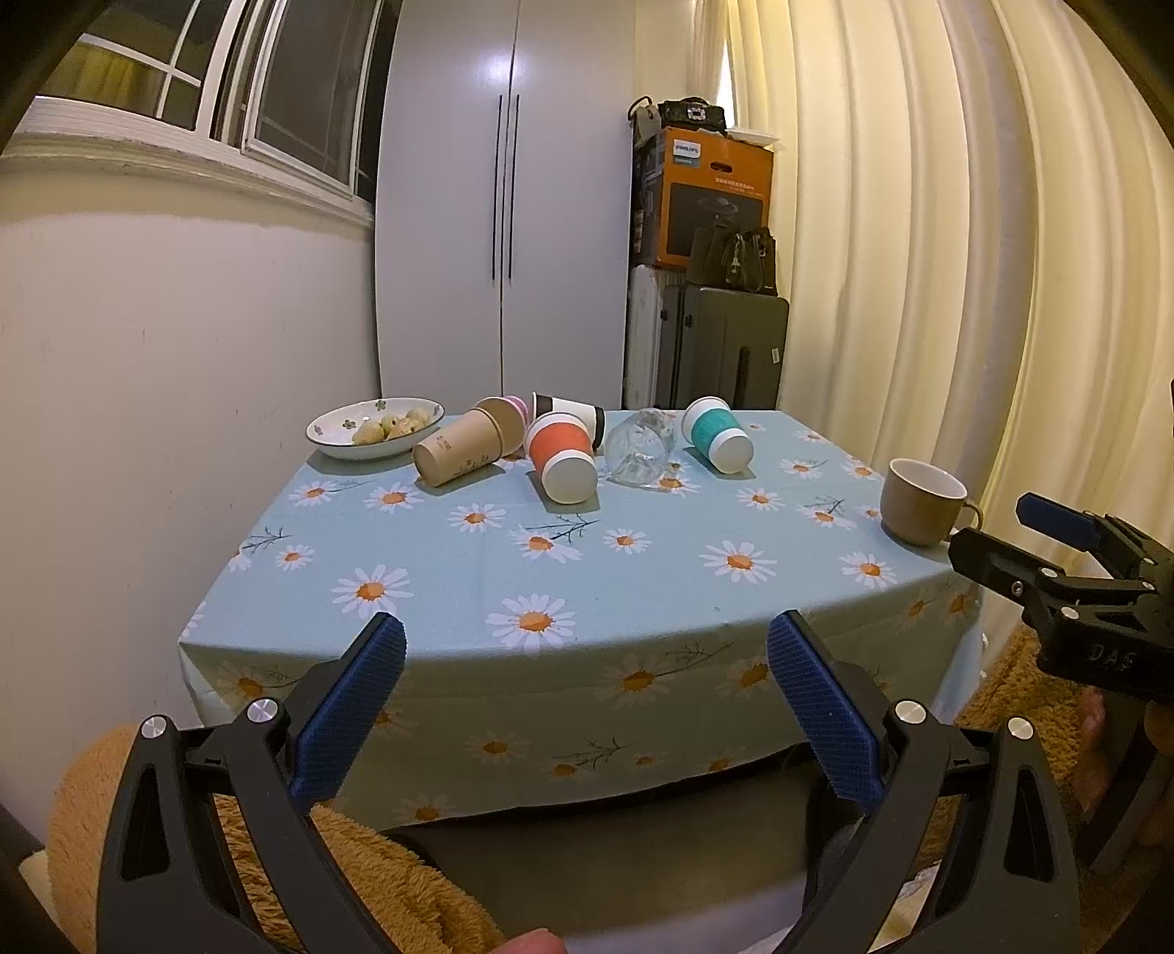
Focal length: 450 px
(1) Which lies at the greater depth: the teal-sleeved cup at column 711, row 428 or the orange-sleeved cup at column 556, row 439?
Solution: teal-sleeved cup
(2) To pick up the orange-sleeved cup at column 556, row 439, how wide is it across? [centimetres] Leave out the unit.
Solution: 6.3
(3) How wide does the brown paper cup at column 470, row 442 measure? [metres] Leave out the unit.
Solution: 0.057
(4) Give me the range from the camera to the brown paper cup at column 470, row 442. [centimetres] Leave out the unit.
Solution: 48.7
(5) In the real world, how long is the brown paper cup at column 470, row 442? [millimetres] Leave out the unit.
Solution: 102
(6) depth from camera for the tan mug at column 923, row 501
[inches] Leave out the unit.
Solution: 14.5
